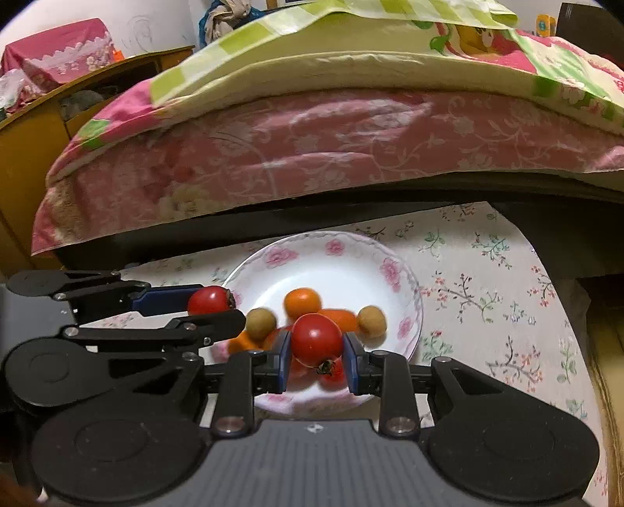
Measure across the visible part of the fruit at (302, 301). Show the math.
Actual size ≈ 3.1 cm
Edges: (284, 308), (319, 295)
Size in pixels = sqrt((319 - 284)^2 + (308 - 295)^2) = 37 px
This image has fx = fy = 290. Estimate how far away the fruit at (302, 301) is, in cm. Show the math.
Distance = focal length * actual size / size in pixels = 290 * 3.1 / 37 = 24.3 cm
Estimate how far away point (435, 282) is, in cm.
26.7
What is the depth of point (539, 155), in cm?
23.0
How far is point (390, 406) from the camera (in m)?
0.07
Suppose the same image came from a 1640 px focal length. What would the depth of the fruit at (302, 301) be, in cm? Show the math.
Distance = focal length * actual size / size in pixels = 1640 * 3.1 / 37 = 137.4 cm
